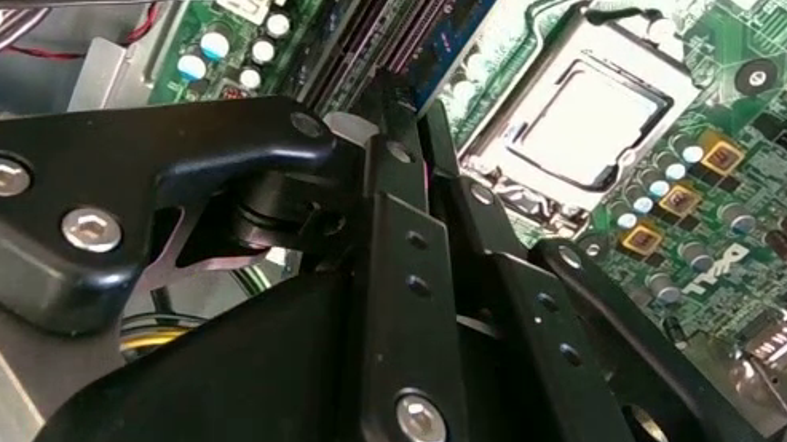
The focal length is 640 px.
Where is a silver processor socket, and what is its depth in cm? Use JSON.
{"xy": [607, 90], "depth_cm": 18.2}
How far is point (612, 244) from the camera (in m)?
0.218
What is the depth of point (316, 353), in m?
0.077
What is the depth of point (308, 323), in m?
0.081
